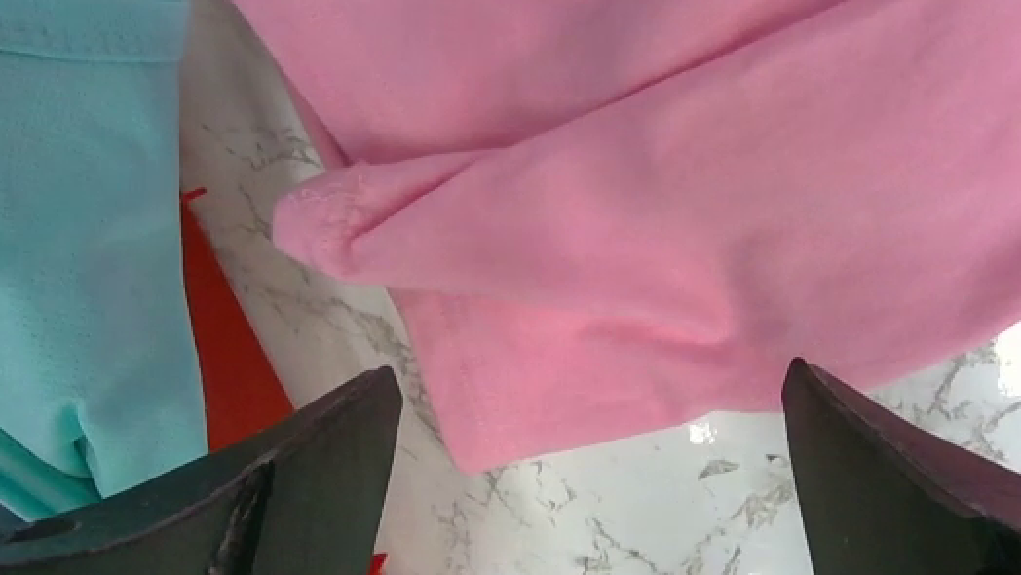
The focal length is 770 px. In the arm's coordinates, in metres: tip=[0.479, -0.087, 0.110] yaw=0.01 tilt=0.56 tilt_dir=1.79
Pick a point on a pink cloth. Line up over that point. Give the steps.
Pink cloth: at (694, 100)
Spot straight below the gripper: (631, 249)
Gap right in the picture ≈ 0.017 m
Gap up in the picture ≈ 0.046 m
Picture right, in the arm's axes = (cos(yaw), sin(yaw)) = (cos(0.01), sin(0.01)) = (1.000, 0.010)
Picture up, in the arm's axes = (-sin(yaw), cos(yaw)) = (-0.010, 1.000)
Move = gap right × picture right + gap up × picture up = 0.017 × (1.000, 0.010) + 0.046 × (-0.010, 1.000) = (0.017, 0.046) m
Goal = tip + move = (0.479, -0.087) + (0.017, 0.046) = (0.496, -0.041) m
Length of the move = √(0.017² + 0.046²) = 0.049 m
Lined up to begin with (within 0.02 m)? 0.049 ≥ 0.02, so no
